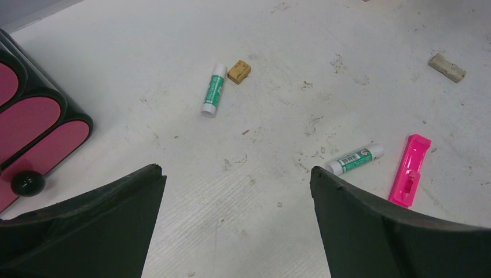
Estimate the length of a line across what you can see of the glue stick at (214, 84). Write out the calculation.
Real size ≈ 8.4 cm
Opposite edges: (206, 116), (220, 63)
Apparent size = √((220 - 206)² + (116 - 63)²) = 55 px
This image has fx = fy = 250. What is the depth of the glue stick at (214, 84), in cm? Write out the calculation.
Depth = focal length × real size / apparent size = 250 × 8.4 / 55 = 38.2 cm
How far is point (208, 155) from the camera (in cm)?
34.5
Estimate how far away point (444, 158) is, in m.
0.362
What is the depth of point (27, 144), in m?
0.266
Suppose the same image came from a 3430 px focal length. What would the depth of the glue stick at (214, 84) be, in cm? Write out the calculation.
Depth = focal length × real size / apparent size = 3430 × 8.4 / 55 = 523.9 cm
